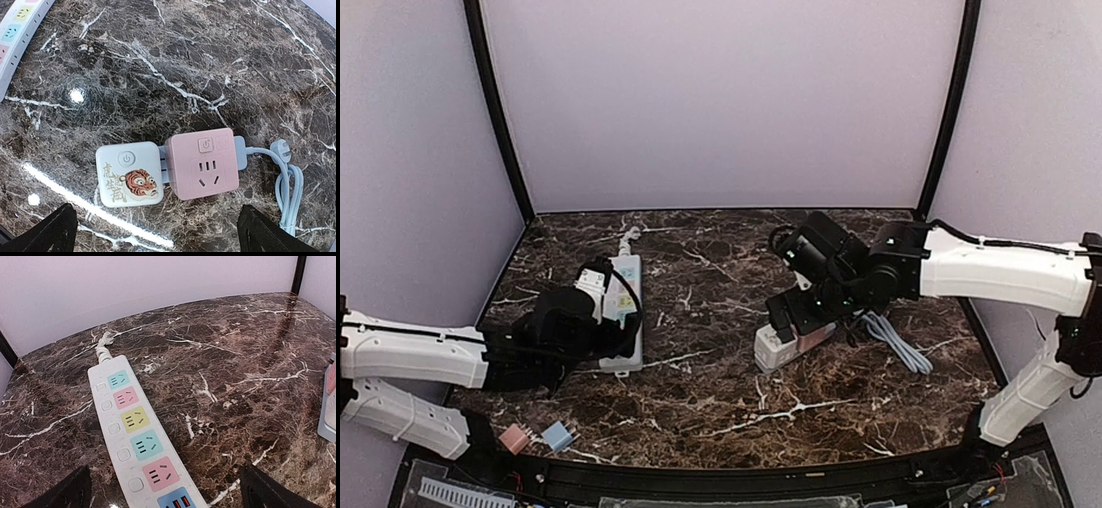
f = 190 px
- What's the along-axis gap between the gripper tips and the pink cube socket at (203, 164)? Roughly is fine. Use a full sentence.
- The axial distance from the jaws to the pink cube socket at (203, 164) is 7 centimetres.
- Based on this wrist cam shot, is the pink cube socket at (203, 164) left of where the TCP is now?
- no
